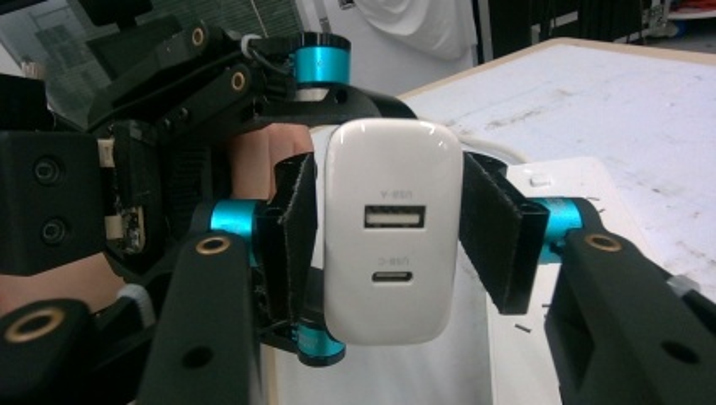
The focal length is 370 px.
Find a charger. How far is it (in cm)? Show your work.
Position in the image: (394, 157)
Opposite edges: (393, 118), (393, 343)
Size in the image = 343 - 118 = 225 px
True size ≈ 5.6 cm
Depth = focal length * true size / size in the image = 370 * 5.6 / 225 = 9.2 cm
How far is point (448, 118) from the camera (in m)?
0.468
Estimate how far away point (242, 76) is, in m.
0.102
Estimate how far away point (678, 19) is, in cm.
208.6
